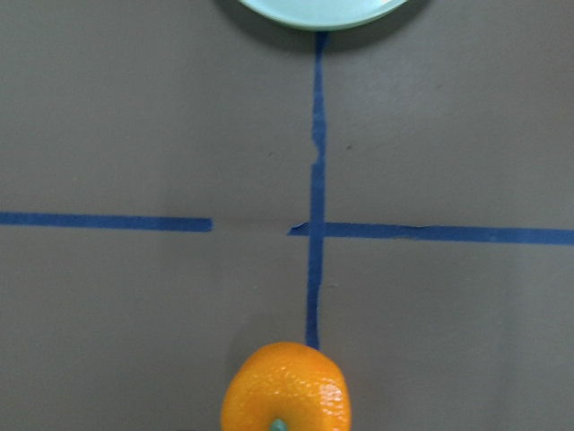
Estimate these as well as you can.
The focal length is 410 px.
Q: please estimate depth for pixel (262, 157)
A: 29.3 cm
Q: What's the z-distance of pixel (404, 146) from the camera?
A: 28.3 cm
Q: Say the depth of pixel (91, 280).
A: 29.5 cm
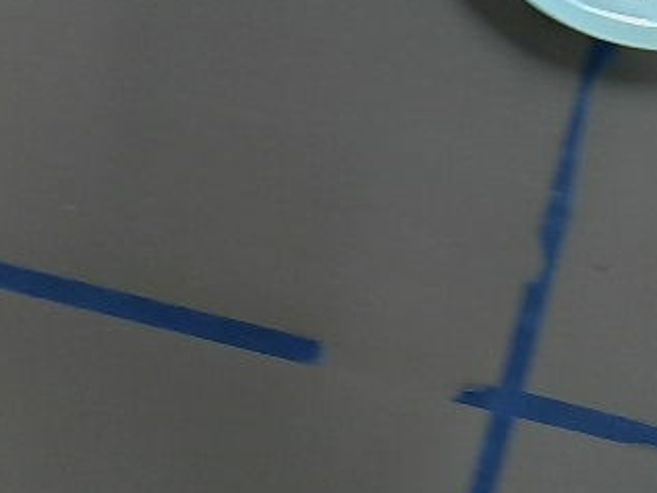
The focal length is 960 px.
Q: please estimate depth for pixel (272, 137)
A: 36.5 cm
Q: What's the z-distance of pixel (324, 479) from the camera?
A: 35.9 cm
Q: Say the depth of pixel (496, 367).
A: 35.5 cm
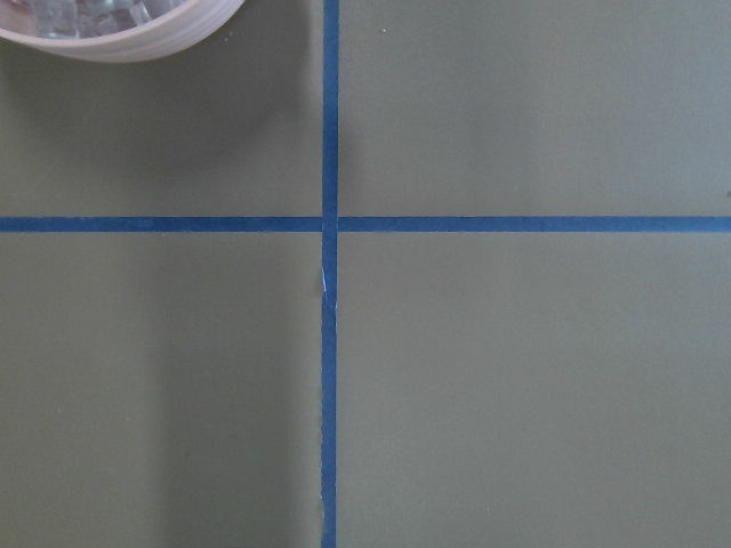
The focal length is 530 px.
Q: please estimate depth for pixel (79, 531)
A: 34.8 cm
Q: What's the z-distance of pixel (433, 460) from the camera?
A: 34.5 cm
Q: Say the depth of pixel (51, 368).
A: 34.7 cm
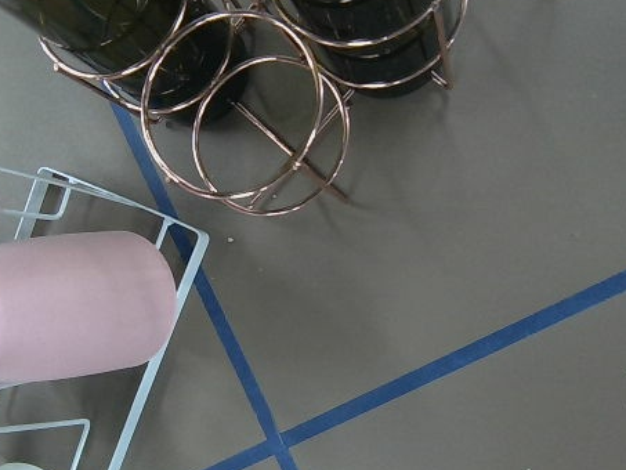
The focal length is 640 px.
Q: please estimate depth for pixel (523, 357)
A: 35.9 cm
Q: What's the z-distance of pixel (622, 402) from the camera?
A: 34.5 cm
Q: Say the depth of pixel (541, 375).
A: 35.6 cm
